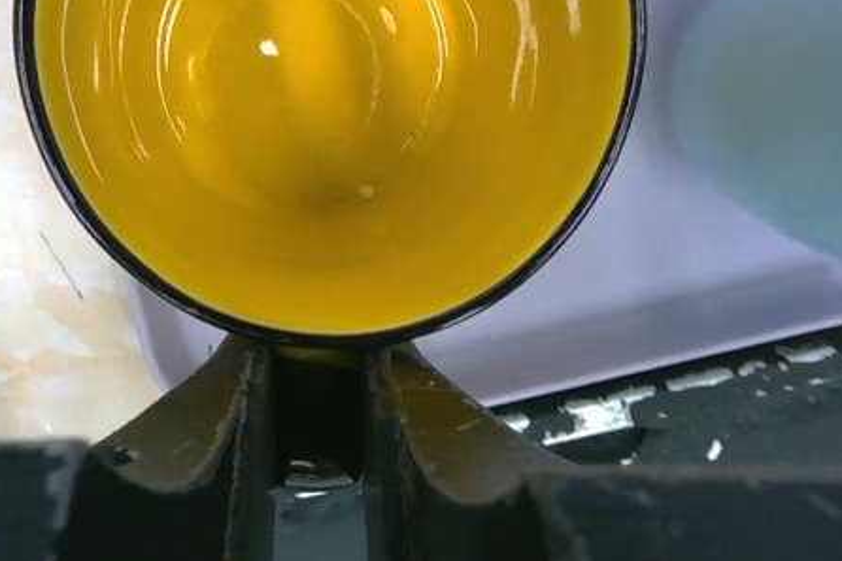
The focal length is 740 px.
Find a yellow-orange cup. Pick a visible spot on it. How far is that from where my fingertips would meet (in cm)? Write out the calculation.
Where the fingertips would meet: at (324, 319), depth ≈ 14.9 cm
Yellow-orange cup: at (329, 53), depth ≈ 14.7 cm
Forward = object depth - fingertip depth = 14.7 - 14.9 = -0.2 cm
Right of the fingertips ≈ 0.1 cm
Down from the fingertips ≈ -5.3 cm
Distance = √(forward² + right² + down²) = √((-0.2)² + 0.1² + (-5.3)²) = 5.3 cm
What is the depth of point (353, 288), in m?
0.122
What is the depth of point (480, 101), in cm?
13.7
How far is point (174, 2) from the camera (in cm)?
13.6
